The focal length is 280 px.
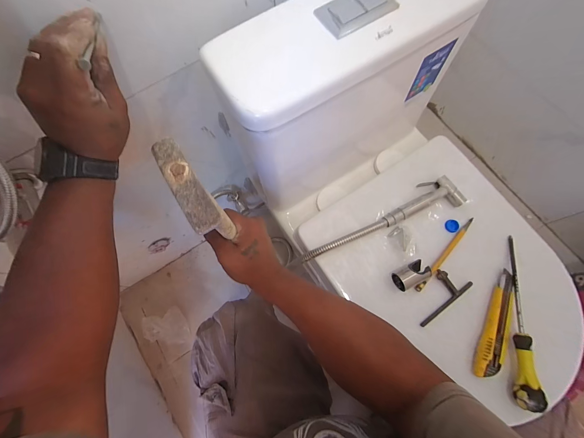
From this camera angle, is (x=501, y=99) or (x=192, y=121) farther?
(x=501, y=99)

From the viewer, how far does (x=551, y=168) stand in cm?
75.9

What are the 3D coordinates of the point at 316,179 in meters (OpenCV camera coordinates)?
(0.048, -0.076, 0.540)

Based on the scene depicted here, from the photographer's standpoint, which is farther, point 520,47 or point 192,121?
point 520,47

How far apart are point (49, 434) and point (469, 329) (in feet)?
1.65

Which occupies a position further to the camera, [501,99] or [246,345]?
[501,99]

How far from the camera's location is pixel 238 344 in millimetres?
490

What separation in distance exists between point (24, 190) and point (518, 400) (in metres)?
0.71

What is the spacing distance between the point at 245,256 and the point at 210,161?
0.970 ft

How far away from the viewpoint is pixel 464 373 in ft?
1.32

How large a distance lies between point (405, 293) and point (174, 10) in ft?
1.61

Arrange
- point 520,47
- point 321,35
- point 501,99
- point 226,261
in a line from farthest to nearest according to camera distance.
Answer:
point 501,99 > point 520,47 > point 226,261 > point 321,35

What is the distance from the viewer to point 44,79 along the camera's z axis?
236mm

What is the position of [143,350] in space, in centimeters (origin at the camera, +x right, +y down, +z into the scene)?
(-43.3, 38.3, 81.0)

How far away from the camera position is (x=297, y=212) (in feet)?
1.70

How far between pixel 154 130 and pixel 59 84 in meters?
0.20

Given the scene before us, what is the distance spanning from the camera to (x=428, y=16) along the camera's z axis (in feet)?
1.04

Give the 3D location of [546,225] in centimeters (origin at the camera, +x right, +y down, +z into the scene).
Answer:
(80.5, 2.0, 88.0)

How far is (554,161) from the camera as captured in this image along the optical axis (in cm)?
74.8

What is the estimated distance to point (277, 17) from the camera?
0.31 m

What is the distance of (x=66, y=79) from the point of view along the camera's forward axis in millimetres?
231

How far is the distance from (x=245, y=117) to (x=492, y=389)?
1.606ft

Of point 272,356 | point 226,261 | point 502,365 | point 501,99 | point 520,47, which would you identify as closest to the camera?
point 226,261
